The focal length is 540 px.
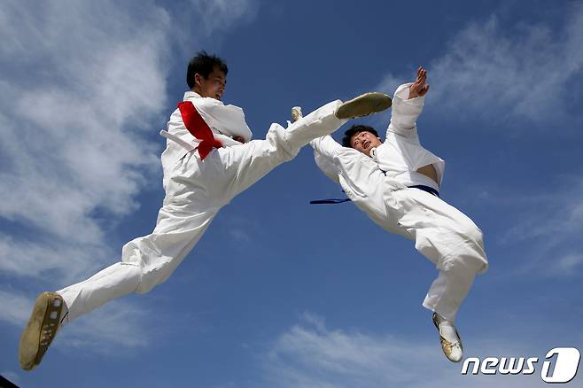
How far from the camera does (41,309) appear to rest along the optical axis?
161 inches

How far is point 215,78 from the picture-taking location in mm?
5754

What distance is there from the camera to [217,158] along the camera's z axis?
4.91 meters

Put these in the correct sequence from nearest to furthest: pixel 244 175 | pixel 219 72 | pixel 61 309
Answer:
pixel 61 309 < pixel 244 175 < pixel 219 72

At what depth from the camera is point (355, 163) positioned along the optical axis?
17.9 feet

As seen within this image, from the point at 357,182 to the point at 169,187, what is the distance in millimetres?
1824

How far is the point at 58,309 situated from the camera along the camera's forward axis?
412cm

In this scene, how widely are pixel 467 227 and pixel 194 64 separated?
130 inches

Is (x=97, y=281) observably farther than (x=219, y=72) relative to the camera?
No

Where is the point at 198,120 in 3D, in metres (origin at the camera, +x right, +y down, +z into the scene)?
(-0.87, -0.68, 5.04)

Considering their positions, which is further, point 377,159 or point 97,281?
point 377,159

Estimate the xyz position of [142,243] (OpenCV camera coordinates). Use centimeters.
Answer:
(-129, 43, 466)

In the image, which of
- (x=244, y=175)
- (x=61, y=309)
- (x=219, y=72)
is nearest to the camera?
(x=61, y=309)

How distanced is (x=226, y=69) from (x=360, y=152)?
1.72m

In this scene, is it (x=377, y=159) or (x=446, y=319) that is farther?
(x=377, y=159)

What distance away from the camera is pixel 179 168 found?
499 cm

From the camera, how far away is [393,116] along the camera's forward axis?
556cm

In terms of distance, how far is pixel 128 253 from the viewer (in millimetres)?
4660

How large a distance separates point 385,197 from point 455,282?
39.3 inches

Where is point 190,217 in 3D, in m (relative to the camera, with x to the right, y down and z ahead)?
(-0.90, 0.21, 4.81)

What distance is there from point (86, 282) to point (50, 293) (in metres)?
0.32

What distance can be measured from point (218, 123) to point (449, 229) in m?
2.43

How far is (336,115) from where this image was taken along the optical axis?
4586 millimetres
